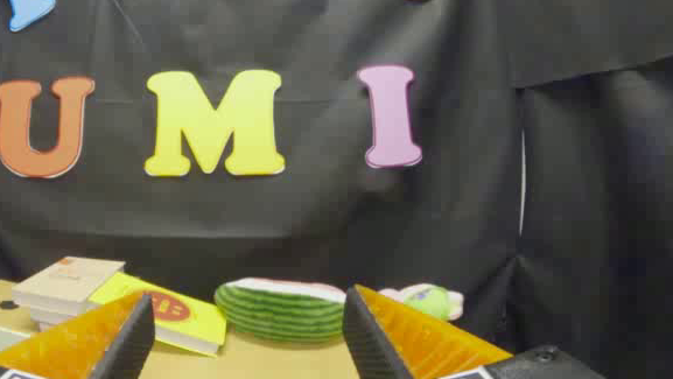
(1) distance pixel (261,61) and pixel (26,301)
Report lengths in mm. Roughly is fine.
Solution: 859 mm
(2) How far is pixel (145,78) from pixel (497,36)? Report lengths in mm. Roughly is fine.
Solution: 1043 mm
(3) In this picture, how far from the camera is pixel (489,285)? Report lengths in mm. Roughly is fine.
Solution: 1091 mm
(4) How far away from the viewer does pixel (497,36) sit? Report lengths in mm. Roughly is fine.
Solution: 1022 mm
